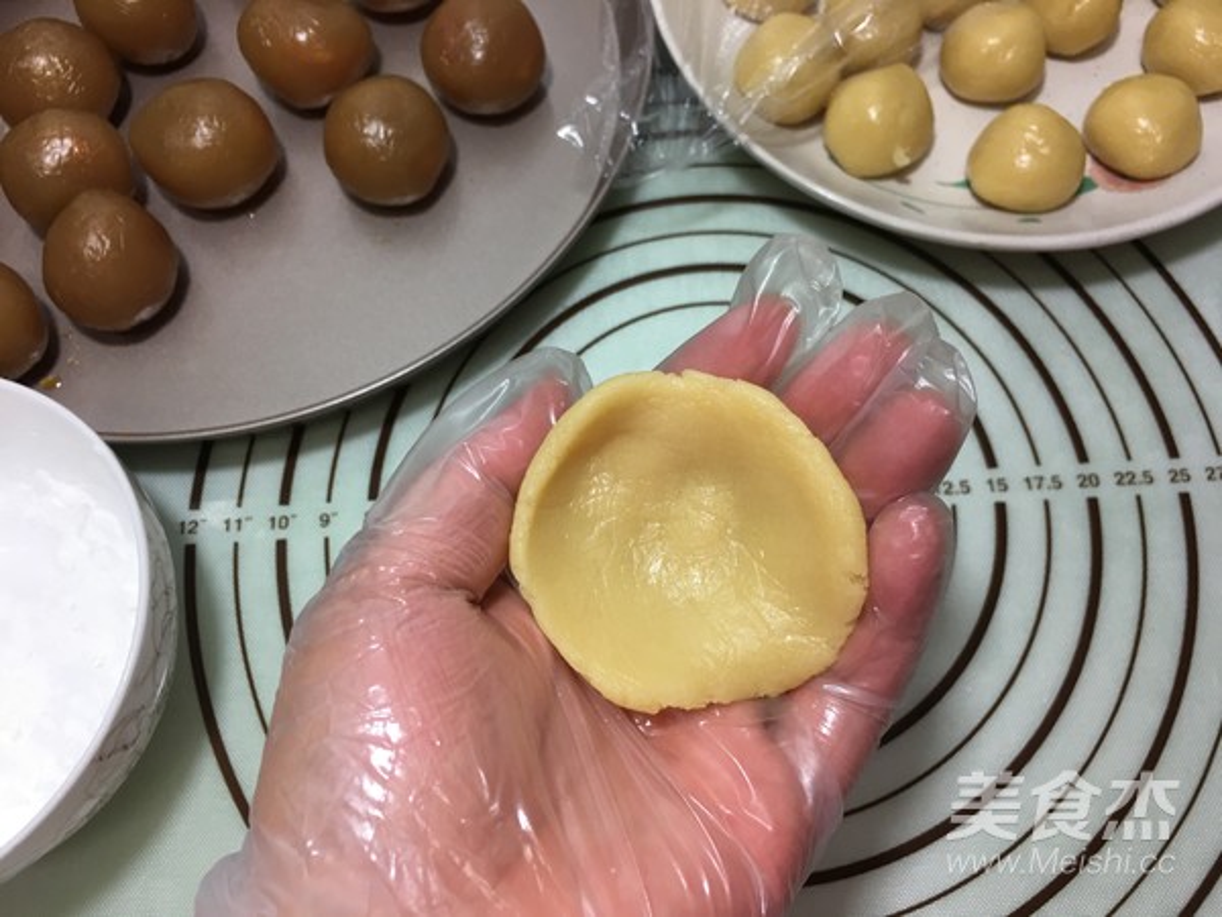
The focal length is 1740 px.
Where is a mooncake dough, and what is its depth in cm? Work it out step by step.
Pixel: (689, 543)
Endpoints: (534, 461), (848, 628)
Size in pixels = sqrt((848 - 534)^2 + (628 - 461)^2) = 356 px
Actual size ≈ 7.2 cm
Distance from the camera = focal length * actual size / size in pixels = 1740 * 7.2 / 356 = 35.2 cm
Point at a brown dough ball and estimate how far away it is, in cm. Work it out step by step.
Pixel: (204, 143)
Endpoints: (133, 117), (273, 168)
Size in pixels = sqrt((273 - 133)^2 + (168 - 117)^2) = 149 px
Actual size ≈ 3.5 cm
Distance from the camera = focal length * actual size / size in pixels = 1740 * 3.5 / 149 = 40.9 cm
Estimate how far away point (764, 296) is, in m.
0.371
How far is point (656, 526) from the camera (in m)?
0.364
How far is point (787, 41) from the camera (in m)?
0.420
